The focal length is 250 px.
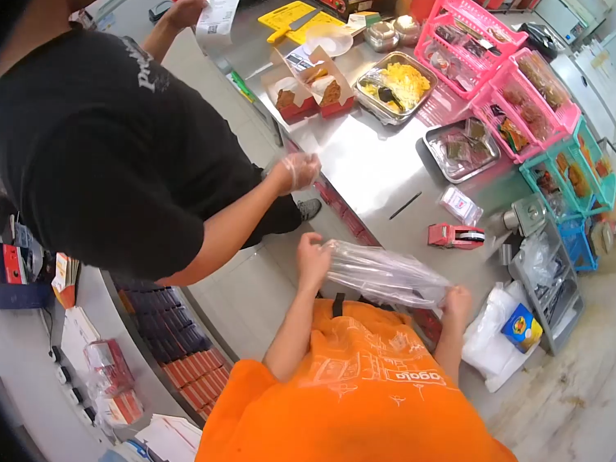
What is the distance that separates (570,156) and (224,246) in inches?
43.43

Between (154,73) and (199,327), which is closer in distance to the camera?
(154,73)

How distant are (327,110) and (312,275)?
20.64 inches

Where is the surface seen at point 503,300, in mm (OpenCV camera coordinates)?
(597, 224, 581)

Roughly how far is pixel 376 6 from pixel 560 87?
0.81 meters

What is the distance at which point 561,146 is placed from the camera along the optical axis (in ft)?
1.57

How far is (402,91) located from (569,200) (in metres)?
0.77

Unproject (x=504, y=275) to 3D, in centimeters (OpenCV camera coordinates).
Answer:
(66.1, 15.8, 65.0)

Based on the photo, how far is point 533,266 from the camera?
553 mm

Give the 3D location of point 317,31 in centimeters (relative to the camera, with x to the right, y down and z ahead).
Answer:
(0.3, -76.7, 74.2)

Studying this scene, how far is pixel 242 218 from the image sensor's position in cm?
42.7

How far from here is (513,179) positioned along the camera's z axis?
2.297ft

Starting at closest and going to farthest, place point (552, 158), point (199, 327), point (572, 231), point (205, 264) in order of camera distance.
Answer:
1. point (205, 264)
2. point (552, 158)
3. point (572, 231)
4. point (199, 327)

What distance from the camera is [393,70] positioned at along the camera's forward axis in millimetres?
735

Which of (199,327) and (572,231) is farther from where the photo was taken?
(199,327)

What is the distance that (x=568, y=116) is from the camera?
405 millimetres

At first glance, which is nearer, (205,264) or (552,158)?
(205,264)

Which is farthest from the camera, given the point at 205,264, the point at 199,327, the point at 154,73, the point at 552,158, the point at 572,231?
the point at 199,327

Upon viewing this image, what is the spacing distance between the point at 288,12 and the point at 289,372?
4.414 ft

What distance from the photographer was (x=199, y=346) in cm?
122.0

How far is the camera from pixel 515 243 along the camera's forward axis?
2.087ft

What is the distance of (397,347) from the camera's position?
0.36 metres

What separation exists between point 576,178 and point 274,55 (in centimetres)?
123.8
